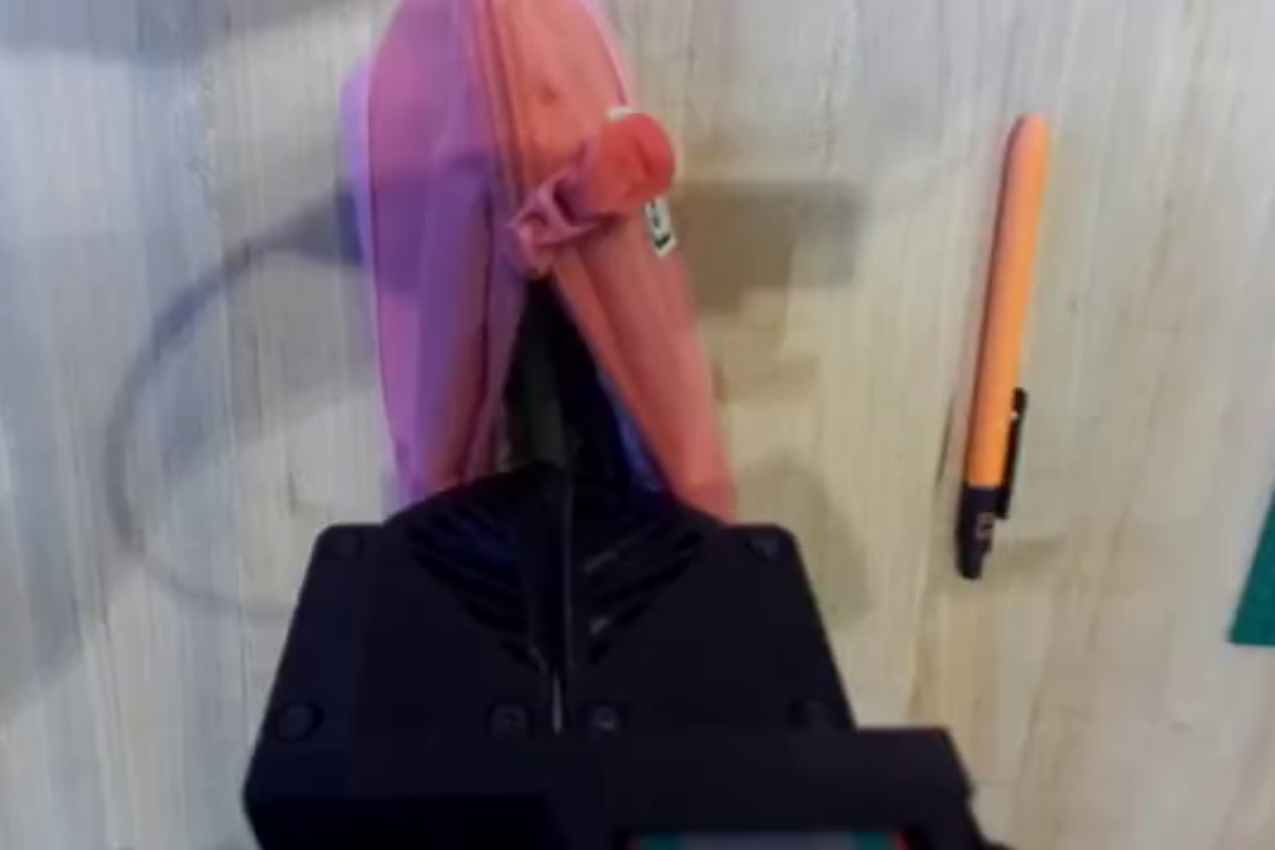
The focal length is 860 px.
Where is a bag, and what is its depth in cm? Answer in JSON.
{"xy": [489, 260], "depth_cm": 18.0}
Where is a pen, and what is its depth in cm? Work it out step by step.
Pixel: (1002, 331)
Edge pixels: (975, 576), (1036, 117)
Span in the image = √((1036 - 975)² + (576 - 117)²) = 463 px
Real span ≈ 14.4 cm
Depth = focal length · real span / span in the image = 860 · 14.4 / 463 = 26.7 cm
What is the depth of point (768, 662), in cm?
13.6
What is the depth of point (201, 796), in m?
0.305
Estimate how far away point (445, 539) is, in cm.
16.7
